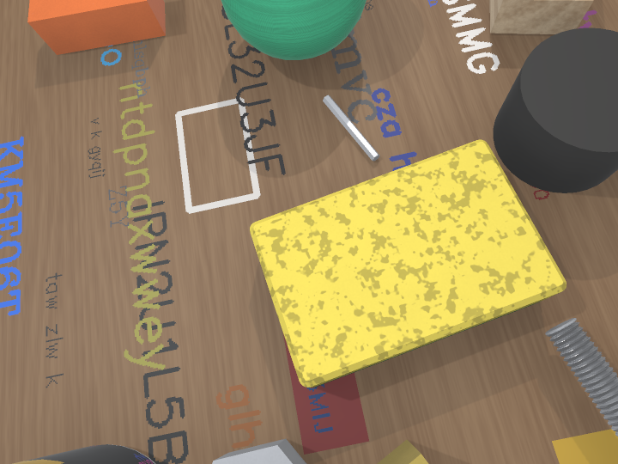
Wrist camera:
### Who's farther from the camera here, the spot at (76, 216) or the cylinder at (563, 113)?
Probably the spot at (76, 216).

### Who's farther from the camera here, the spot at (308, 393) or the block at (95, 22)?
Probably the block at (95, 22).

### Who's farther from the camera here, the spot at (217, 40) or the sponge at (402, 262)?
Probably the spot at (217, 40).

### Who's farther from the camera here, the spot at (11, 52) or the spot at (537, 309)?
Probably the spot at (11, 52).

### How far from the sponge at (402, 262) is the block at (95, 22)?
The distance is about 19.1 centimeters.

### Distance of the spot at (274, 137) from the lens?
21.3 centimeters from the camera.

